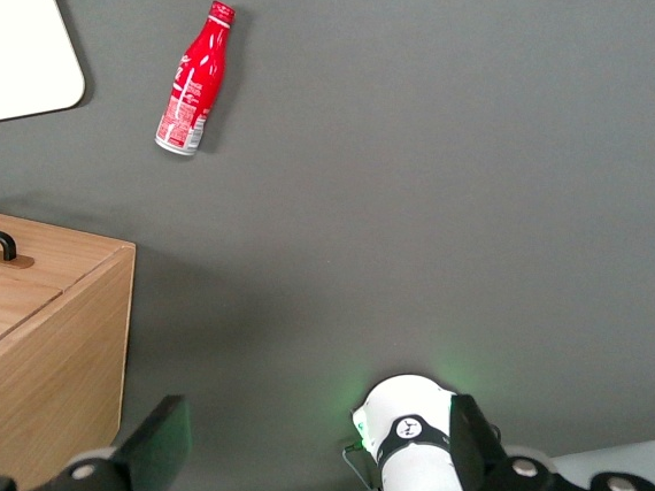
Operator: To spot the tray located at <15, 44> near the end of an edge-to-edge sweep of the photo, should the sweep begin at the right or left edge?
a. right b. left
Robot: a.
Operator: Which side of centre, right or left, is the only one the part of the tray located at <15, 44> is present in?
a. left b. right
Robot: a.
